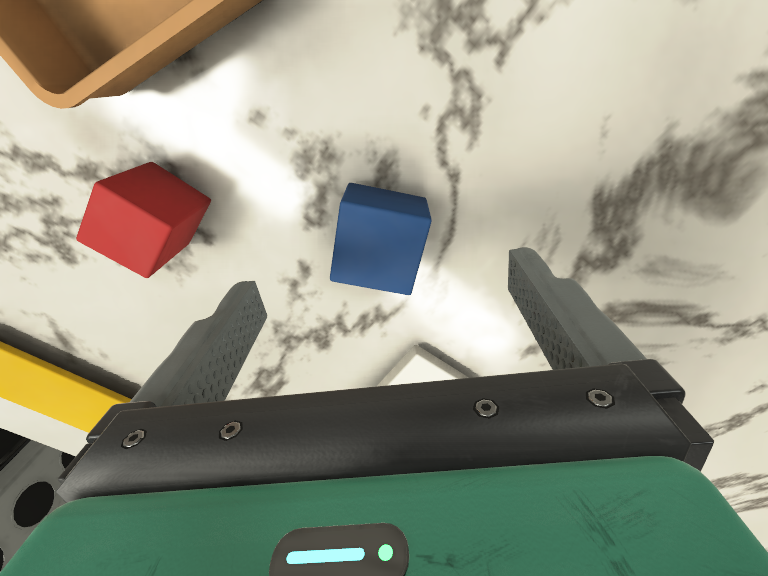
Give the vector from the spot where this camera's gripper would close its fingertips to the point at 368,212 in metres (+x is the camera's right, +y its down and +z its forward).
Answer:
(-0.007, -0.038, 0.030)

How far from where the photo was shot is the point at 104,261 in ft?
0.851

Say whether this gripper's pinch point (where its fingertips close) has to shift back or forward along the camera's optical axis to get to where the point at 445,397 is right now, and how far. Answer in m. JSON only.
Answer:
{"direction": "back", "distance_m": 0.092}

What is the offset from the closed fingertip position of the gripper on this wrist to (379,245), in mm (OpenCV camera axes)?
(-1, -22, 39)

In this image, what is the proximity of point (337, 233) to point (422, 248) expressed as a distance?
1.88 inches

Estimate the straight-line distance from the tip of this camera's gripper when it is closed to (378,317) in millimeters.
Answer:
116

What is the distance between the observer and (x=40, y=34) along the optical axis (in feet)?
0.569

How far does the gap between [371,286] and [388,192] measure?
0.058 metres

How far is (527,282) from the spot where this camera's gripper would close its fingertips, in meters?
0.062

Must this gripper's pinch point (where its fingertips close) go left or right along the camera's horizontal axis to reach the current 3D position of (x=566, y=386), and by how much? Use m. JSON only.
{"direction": "right", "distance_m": 0.036}

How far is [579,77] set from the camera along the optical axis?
19.5cm

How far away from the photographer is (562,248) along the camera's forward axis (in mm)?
245

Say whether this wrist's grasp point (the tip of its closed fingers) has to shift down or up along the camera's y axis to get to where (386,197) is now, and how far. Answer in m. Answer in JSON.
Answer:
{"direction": "up", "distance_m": 0.051}

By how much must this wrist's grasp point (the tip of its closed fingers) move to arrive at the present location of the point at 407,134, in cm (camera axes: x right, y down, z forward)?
(1.5, -8.7, 4.7)

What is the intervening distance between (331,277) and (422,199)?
0.073 meters

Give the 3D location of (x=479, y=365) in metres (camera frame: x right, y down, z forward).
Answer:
(0.078, 0.063, 0.300)

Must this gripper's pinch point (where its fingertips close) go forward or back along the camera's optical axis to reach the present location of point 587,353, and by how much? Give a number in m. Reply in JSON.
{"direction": "back", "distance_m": 0.069}

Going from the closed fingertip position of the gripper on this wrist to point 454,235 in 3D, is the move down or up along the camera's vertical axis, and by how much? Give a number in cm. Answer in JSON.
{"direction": "up", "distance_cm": 3.3}

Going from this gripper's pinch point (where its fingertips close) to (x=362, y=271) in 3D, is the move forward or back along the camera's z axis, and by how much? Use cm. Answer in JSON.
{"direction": "forward", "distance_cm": 4.8}

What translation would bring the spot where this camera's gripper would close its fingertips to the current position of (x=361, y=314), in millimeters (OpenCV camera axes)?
(-16, 22, 112)
